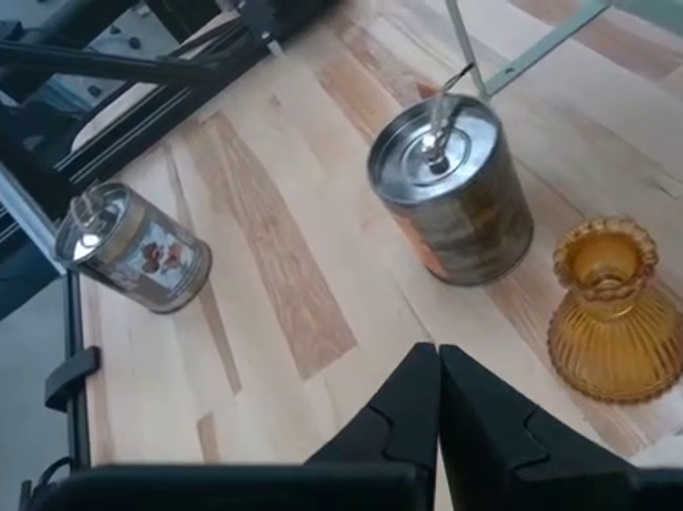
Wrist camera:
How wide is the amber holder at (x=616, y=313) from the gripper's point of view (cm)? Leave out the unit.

6.1

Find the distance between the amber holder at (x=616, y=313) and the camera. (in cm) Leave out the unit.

20.9

